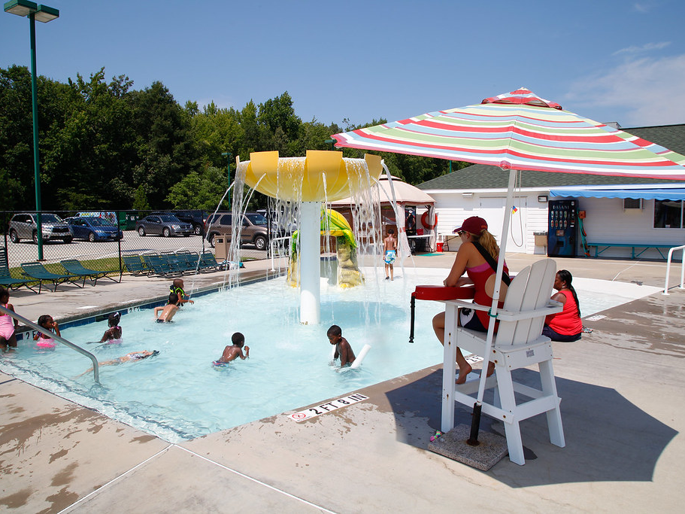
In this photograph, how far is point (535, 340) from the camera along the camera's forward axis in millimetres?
3881

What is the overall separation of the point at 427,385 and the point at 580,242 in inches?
735

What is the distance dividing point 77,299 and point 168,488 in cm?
884

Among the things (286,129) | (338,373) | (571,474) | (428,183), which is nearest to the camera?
(571,474)

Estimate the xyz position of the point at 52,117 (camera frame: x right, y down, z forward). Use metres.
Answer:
(-29.04, -14.00, 47.34)

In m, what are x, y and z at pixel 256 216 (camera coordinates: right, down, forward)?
(-4.79, -2.27, 26.38)

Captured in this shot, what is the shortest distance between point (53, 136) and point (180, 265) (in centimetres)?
4008

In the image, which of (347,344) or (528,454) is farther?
(347,344)

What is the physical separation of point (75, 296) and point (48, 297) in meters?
0.53

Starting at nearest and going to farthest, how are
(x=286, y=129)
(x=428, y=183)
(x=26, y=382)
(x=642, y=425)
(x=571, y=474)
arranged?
(x=571, y=474)
(x=642, y=425)
(x=26, y=382)
(x=428, y=183)
(x=286, y=129)

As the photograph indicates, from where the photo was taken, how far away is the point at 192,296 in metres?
11.7

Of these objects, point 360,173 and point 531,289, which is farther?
point 360,173

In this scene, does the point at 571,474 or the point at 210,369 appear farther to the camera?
the point at 210,369

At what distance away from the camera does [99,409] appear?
15.2ft

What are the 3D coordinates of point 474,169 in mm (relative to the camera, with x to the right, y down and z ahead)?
(7732, -5096, 27444)

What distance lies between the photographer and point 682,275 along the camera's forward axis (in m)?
11.7

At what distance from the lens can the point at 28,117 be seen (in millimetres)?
43932

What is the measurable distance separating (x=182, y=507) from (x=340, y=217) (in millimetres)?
10211

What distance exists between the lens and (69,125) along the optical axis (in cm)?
4566

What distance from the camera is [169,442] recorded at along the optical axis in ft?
12.5

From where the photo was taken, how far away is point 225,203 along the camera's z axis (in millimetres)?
43172

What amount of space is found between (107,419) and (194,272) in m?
11.1

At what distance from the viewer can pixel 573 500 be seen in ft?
9.90
